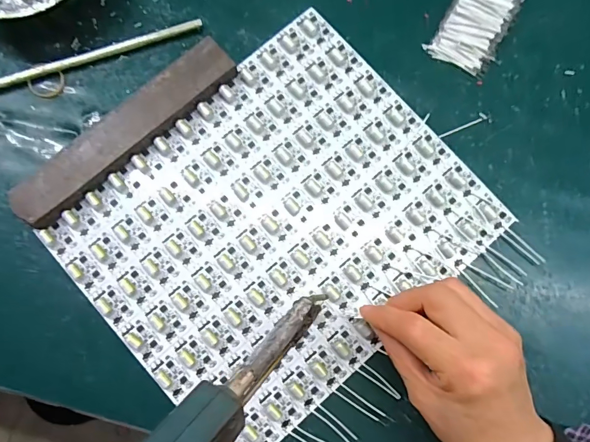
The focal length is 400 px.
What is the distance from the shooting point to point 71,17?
1.137 feet

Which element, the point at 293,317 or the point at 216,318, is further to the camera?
the point at 216,318

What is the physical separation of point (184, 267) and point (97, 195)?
0.089 meters

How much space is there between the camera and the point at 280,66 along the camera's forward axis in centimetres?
34.5

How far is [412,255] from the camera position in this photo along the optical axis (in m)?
0.314

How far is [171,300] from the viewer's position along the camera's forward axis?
0.294m

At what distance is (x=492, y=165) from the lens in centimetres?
33.9

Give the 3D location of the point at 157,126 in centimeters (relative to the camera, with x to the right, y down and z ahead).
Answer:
(-10.8, -7.1, 31.6)

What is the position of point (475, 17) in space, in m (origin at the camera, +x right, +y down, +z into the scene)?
(0.145, -0.162, 0.352)

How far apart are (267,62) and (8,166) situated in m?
0.224

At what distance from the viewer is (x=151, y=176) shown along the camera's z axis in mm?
316

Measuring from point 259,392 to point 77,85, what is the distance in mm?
285

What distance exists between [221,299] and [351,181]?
138mm

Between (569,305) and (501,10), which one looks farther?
(501,10)

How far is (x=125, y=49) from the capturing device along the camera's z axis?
34.2 cm

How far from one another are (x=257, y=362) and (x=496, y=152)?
0.260 m

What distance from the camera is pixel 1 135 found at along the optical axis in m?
0.321

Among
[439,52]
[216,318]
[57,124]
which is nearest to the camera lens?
[216,318]

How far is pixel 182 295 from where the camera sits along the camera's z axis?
294 mm

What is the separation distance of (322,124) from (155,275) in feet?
0.583

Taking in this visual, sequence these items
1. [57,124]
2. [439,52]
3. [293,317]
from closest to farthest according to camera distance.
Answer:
[293,317]
[57,124]
[439,52]

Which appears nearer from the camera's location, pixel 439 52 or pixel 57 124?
pixel 57 124

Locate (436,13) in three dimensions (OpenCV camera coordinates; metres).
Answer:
(0.117, -0.171, 0.364)
